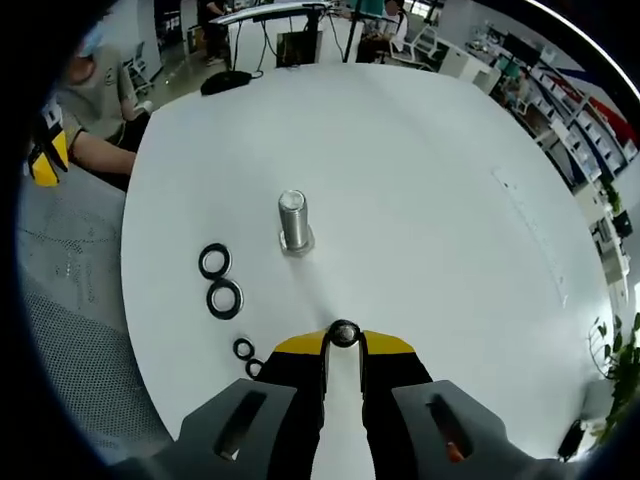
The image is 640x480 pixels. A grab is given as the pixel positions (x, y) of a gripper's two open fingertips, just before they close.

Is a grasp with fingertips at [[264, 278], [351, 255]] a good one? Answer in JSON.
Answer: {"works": false, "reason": "misses"}

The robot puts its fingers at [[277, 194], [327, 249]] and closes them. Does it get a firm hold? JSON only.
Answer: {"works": true}

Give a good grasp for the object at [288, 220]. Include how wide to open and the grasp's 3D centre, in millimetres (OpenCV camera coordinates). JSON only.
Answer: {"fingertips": [[273, 228], [315, 221]], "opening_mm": 32, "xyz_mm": [-31, -11, 157]}

